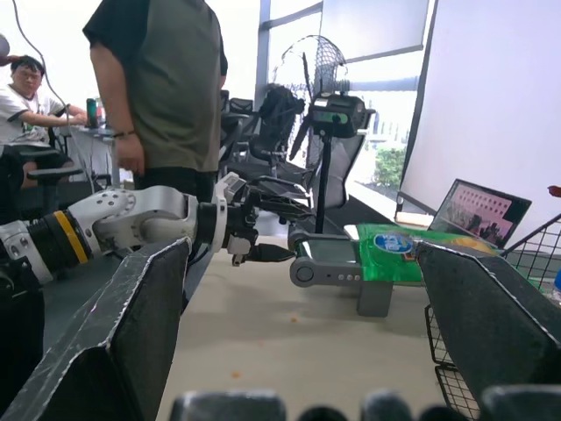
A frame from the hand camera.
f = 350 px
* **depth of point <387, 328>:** 428 mm
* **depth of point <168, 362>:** 81 mm
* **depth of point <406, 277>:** 427 mm
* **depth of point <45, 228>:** 323 mm
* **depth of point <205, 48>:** 968 mm
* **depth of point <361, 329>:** 421 mm
